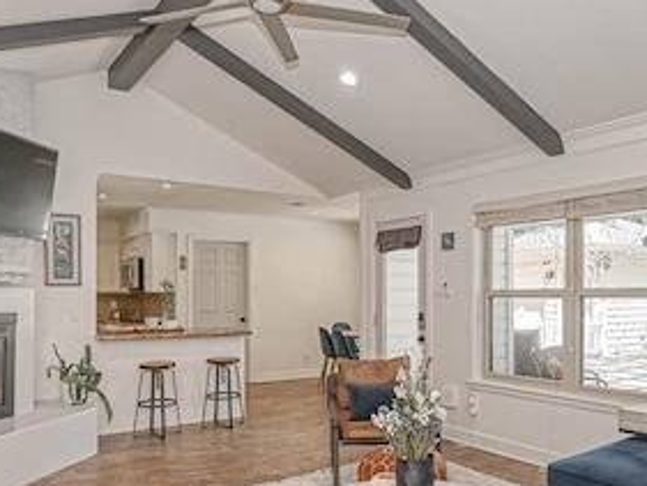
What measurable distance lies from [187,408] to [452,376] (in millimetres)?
2695

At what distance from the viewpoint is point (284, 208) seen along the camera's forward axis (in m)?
9.12

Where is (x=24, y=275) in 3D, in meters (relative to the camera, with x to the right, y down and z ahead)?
(-2.34, 0.28, 5.35)

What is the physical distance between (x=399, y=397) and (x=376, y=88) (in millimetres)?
3296

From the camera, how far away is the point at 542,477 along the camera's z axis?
4.46m

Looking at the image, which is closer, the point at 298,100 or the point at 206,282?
the point at 298,100

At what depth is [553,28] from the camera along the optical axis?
12.4 feet

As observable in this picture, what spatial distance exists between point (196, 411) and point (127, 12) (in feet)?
12.4

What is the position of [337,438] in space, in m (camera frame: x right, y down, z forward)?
(0.10, 1.32, 4.28)

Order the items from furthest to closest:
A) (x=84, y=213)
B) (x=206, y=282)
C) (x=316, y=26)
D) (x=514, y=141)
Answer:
1. (x=206, y=282)
2. (x=84, y=213)
3. (x=514, y=141)
4. (x=316, y=26)

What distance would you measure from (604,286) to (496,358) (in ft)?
4.15

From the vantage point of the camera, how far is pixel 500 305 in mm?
5566

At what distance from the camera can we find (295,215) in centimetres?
986

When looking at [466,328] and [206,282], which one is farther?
[206,282]

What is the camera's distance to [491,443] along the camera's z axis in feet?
17.4

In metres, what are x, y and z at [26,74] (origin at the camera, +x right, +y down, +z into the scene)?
(-2.42, -1.36, 5.74)

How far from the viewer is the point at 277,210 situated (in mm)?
9351

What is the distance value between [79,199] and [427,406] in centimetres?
474

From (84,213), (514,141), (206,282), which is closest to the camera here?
(514,141)

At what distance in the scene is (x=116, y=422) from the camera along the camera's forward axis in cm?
618

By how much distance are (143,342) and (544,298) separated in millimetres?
3769

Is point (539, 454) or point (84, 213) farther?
point (84, 213)

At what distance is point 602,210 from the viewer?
4579 millimetres
